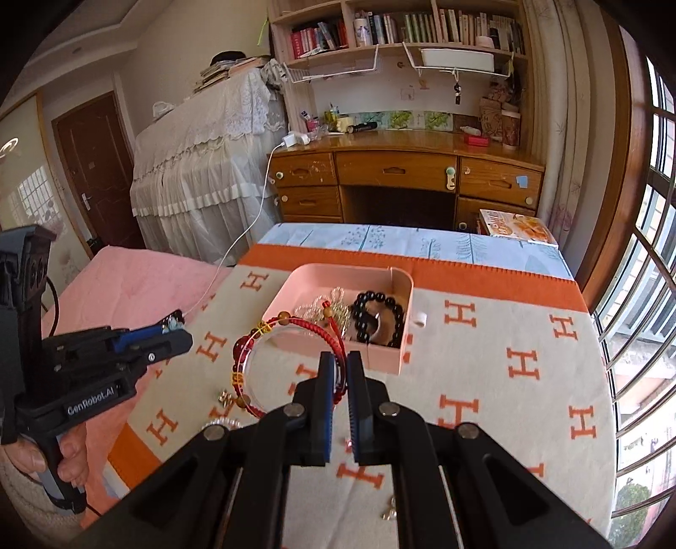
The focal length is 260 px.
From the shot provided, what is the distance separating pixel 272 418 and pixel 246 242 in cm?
141.4

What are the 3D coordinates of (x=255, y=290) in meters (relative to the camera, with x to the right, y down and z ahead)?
(-0.144, -0.001, 0.433)

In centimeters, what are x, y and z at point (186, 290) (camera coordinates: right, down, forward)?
(-46.8, -0.3, 69.7)

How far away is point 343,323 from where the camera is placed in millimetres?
315

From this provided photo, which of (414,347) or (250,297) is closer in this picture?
(414,347)

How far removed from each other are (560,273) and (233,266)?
1656 mm

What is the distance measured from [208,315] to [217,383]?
0.469 ft

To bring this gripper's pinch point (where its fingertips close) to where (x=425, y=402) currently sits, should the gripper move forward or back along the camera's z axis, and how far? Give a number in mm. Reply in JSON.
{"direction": "forward", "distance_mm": 120}

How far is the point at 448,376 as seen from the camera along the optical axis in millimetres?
268

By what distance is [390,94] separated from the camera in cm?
108.8

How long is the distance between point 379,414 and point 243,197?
1.285 metres

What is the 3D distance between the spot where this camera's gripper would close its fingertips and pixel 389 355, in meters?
0.143

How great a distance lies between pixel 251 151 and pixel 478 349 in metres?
1.276

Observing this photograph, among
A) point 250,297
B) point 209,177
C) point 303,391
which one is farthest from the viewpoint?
point 209,177

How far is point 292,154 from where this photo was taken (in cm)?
100.8

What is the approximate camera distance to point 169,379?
31.3cm

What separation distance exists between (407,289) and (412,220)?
3.567 ft

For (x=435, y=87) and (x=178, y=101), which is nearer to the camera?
(x=435, y=87)

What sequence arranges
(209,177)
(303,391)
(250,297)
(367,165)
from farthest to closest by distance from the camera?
(209,177) > (367,165) > (250,297) > (303,391)

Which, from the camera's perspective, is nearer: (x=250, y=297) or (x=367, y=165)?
(x=250, y=297)

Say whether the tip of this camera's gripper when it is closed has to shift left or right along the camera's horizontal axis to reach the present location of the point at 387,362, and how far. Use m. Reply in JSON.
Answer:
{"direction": "right", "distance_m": 0.052}

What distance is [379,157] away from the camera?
89.2cm

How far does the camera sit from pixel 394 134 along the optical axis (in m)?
1.042

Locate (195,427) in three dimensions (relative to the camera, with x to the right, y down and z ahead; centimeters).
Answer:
(-18.0, 17.1, 25.7)

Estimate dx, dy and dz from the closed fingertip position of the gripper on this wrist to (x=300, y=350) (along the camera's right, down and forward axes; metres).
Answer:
(-0.050, 0.038, 0.188)

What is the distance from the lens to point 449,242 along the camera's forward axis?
457 mm

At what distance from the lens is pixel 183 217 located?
1394mm
